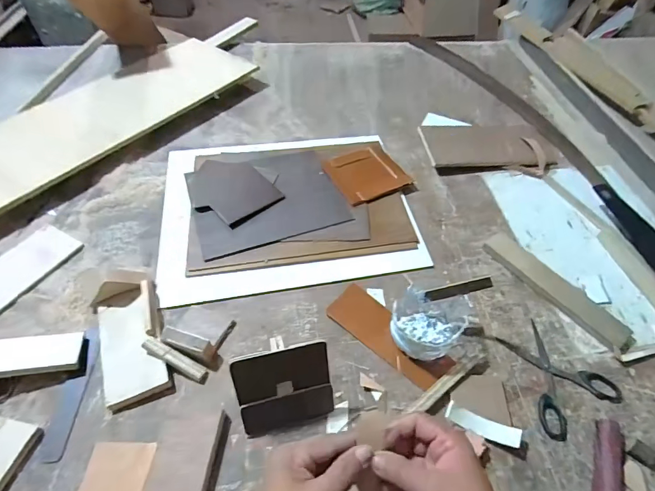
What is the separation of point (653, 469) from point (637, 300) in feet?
0.77

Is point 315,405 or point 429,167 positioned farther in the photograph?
point 429,167

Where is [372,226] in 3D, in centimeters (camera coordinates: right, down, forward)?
(7.6, -3.2, 64.3)

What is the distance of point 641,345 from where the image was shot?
512 mm

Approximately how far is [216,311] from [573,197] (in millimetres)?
641

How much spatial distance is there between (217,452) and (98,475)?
0.12 metres

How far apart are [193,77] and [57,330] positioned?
22.21 inches

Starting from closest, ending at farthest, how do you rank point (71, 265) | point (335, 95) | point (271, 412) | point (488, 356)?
point (271, 412), point (488, 356), point (71, 265), point (335, 95)

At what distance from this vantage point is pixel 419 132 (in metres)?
0.78

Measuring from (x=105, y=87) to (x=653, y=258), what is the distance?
103.4cm

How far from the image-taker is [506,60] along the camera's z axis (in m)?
1.02

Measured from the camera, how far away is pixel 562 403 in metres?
0.46

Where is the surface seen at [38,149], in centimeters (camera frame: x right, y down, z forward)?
(-47.2, -15.9, 68.9)

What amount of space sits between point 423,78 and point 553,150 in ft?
1.17

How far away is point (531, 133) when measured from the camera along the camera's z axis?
789mm

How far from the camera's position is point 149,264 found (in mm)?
600

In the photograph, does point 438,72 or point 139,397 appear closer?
point 139,397

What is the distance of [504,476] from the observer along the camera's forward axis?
42.0 cm

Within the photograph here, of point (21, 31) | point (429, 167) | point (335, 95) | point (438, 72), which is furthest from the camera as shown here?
point (21, 31)

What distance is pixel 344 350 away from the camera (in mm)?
514

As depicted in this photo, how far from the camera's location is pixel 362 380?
1.603ft

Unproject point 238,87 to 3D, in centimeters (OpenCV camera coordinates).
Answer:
(-19.1, -34.5, 88.1)
